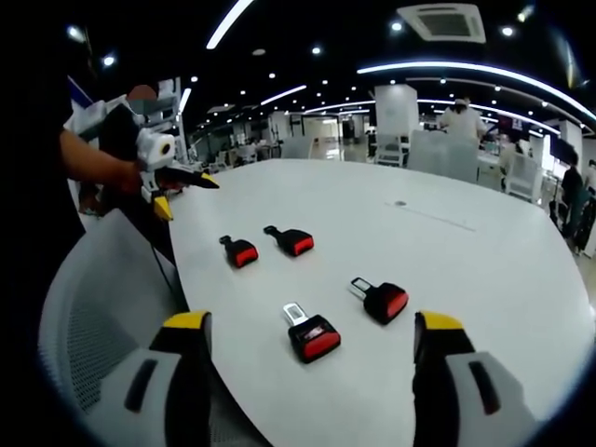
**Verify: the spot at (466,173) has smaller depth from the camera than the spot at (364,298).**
No

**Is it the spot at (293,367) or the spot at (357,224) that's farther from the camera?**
spot at (357,224)

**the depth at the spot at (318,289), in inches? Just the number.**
11.6

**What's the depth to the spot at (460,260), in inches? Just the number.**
11.7

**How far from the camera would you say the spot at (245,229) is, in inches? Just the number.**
20.1

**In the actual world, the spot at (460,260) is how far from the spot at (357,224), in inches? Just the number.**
10.4

